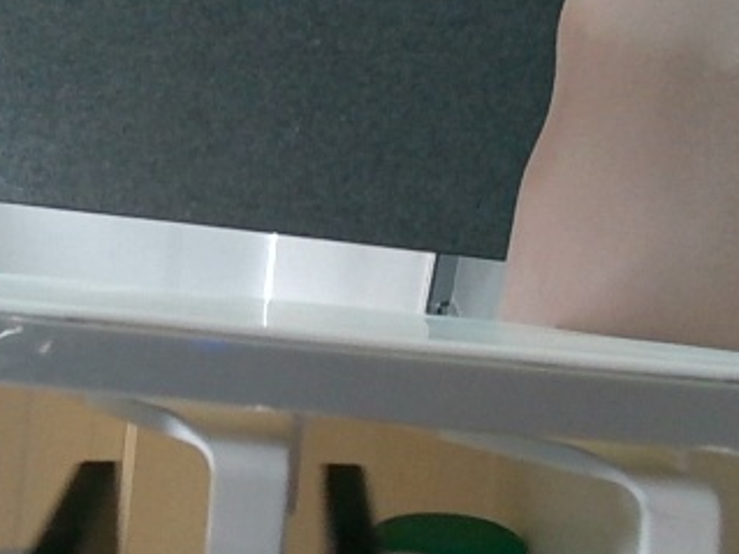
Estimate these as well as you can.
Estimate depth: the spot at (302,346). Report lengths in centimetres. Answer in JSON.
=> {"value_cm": 13.3}
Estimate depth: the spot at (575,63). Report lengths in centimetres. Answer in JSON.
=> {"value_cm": 49.6}
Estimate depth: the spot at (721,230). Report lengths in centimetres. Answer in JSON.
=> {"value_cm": 33.4}
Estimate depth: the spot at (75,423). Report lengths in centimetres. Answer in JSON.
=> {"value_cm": 25.0}
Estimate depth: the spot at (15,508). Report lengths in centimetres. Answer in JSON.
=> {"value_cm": 21.9}
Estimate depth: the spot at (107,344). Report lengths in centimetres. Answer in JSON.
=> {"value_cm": 12.9}
